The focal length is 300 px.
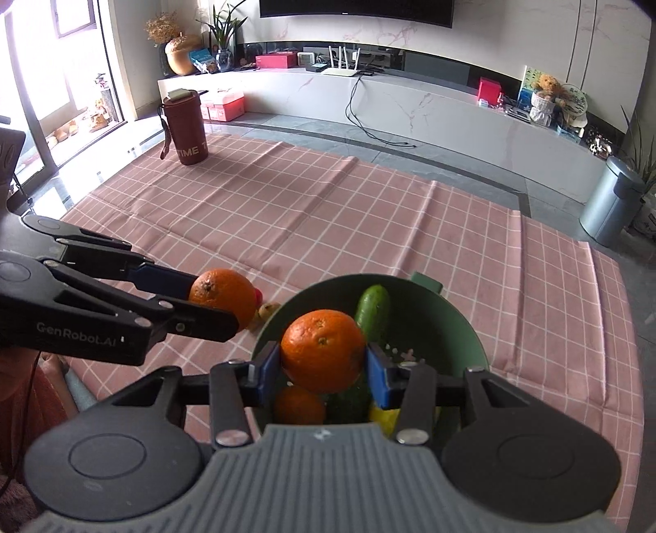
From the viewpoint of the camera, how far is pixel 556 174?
123.0 centimetres

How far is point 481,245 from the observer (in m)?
0.42

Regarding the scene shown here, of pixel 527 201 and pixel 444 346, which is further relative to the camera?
pixel 527 201

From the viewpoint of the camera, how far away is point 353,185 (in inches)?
20.48

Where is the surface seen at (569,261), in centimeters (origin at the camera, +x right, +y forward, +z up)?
(42.2, 40.2, 2.5)

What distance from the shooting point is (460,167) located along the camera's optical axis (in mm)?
1365

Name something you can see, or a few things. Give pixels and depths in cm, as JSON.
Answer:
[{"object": "pink checked cloth", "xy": [329, 213], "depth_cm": 46.9}, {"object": "dark red flask", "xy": [185, 129], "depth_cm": 53.2}]

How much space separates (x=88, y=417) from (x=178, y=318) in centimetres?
8.1

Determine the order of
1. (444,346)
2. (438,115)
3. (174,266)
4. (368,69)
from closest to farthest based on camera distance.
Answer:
1. (444,346)
2. (174,266)
3. (438,115)
4. (368,69)

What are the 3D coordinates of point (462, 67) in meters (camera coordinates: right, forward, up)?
(0.795, 1.326, 1.198)

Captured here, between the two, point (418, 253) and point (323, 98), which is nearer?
point (418, 253)

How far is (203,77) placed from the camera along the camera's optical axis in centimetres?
177.6

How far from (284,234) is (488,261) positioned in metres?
0.30

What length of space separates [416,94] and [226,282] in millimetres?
1608

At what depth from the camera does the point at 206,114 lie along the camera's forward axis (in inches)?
70.85

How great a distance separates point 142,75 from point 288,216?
2.65 metres

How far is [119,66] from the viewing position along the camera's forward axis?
1.66m

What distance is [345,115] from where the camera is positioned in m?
1.62
